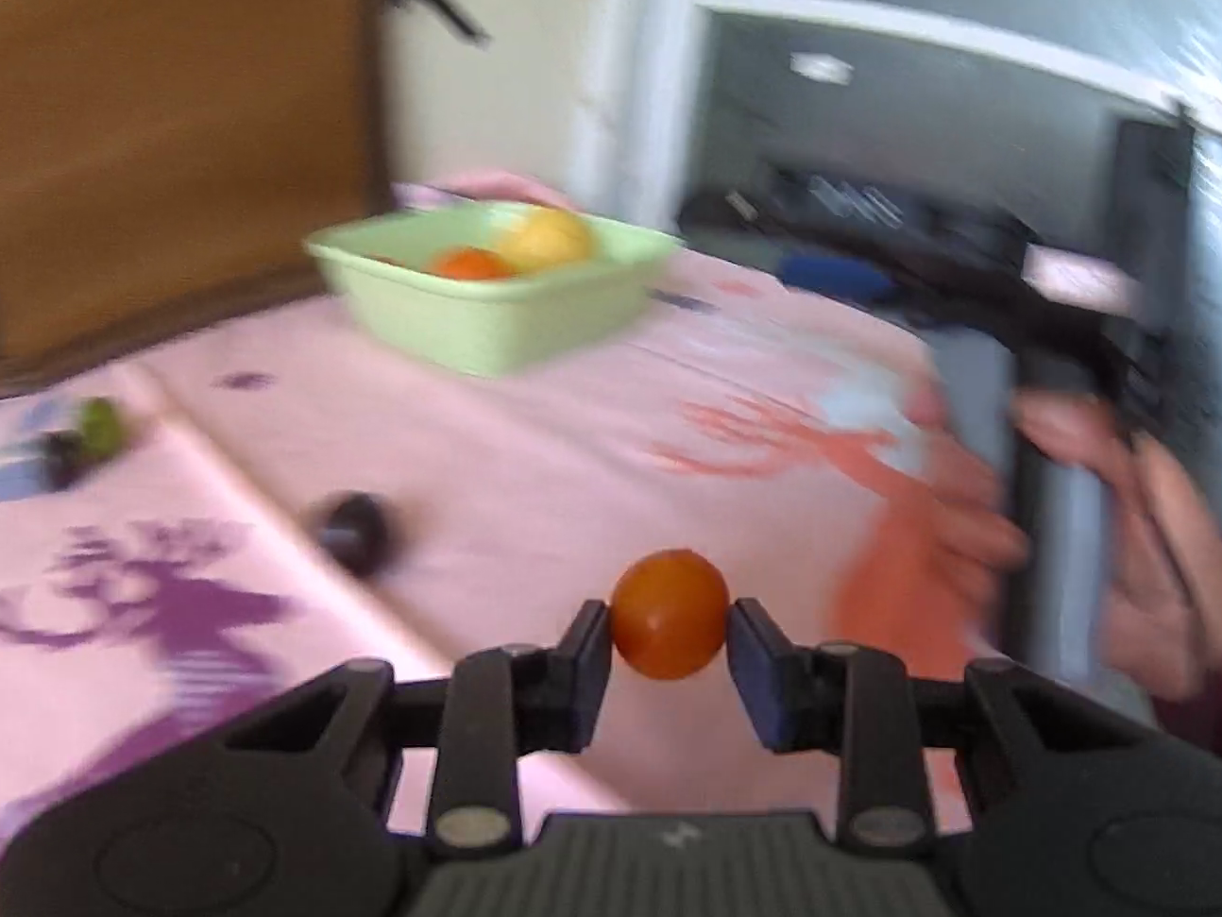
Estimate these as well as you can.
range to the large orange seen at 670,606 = 14.8 cm
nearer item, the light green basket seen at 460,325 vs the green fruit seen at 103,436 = the green fruit
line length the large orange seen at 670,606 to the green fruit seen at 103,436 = 25.4 cm
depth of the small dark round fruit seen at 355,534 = 19.8 cm
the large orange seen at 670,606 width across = 2.5 cm
